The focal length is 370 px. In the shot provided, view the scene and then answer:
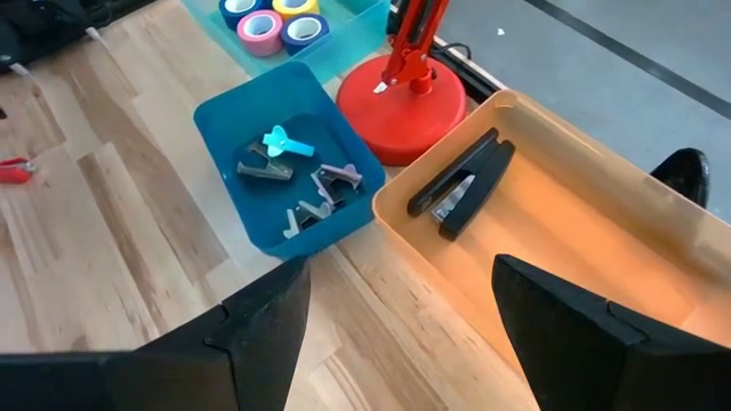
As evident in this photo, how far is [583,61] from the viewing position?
152.8cm

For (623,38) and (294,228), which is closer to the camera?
(294,228)

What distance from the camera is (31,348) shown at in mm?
339

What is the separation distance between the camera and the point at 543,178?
375mm

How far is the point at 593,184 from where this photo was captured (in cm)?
35.3

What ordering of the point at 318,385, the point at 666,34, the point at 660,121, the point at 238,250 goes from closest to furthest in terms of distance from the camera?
the point at 318,385, the point at 238,250, the point at 660,121, the point at 666,34

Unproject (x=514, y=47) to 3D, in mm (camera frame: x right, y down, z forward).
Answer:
(616, -692, 1598)

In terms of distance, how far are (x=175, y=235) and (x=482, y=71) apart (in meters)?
0.394

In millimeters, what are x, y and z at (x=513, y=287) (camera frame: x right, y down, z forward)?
(36, 20, 93)

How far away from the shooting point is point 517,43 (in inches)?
63.28

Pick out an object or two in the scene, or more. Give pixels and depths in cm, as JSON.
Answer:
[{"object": "blue tray", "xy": [229, 126], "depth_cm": 39.7}, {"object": "orange tray", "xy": [594, 228], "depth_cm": 34.8}, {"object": "black stapler", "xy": [464, 187], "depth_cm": 35.0}]

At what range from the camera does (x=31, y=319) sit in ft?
1.155

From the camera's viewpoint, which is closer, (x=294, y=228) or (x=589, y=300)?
(x=589, y=300)

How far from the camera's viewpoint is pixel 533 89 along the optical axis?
58.45 inches

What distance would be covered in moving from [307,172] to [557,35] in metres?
1.652

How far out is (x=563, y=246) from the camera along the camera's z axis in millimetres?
343

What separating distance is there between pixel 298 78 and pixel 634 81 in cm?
157.5

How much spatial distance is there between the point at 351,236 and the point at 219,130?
0.593ft
